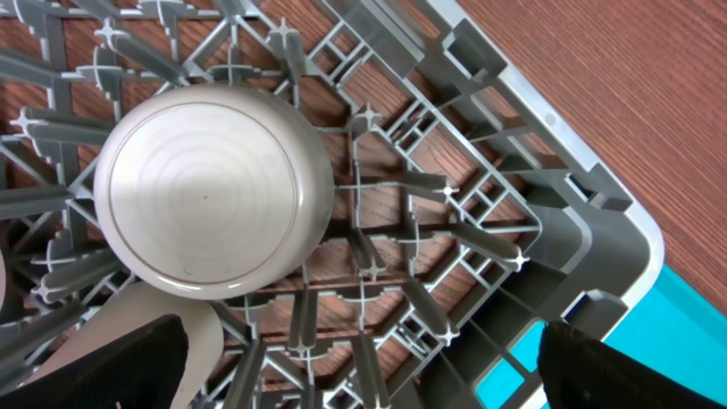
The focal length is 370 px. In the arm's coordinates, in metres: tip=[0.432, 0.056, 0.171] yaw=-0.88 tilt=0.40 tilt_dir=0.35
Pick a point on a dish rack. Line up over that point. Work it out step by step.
Dish rack: pixel (551, 233)
Spot straight below the gripper: (330, 236)
Error right in the picture ≈ 0.154 m
Error up in the picture ≈ 0.003 m
Picture right, in the arm's axes = (cos(yaw), sin(yaw)) = (cos(-0.88), sin(-0.88)) = (0.637, -0.771)
Picture up, in the arm's axes = (-sin(yaw), cos(yaw)) = (0.771, 0.637)
Move = error right × picture right + error up × picture up = 0.154 × (0.637, -0.771) + 0.003 × (0.771, 0.637) = (0.100, -0.117) m
Goal = tip + move = (0.432, 0.056) + (0.100, -0.117) = (0.532, -0.061) m
Length of the move = √(0.100² + (-0.117)²) = 0.154 m
Lined up already (within 0.02 m)? 0.154 ≥ 0.02, so no
